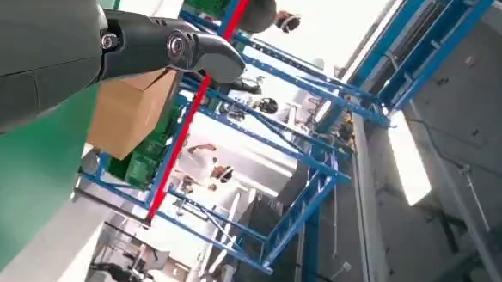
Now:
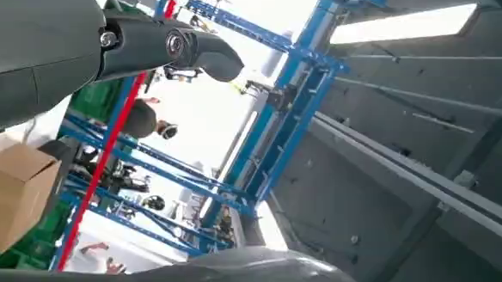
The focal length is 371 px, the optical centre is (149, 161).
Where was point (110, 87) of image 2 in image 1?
out of view
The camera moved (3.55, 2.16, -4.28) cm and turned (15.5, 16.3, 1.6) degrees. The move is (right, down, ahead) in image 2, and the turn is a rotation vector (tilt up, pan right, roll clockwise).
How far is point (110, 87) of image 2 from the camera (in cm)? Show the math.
In image 1: out of view, so can't triangulate
Depth by eye ≈ 259.6 cm
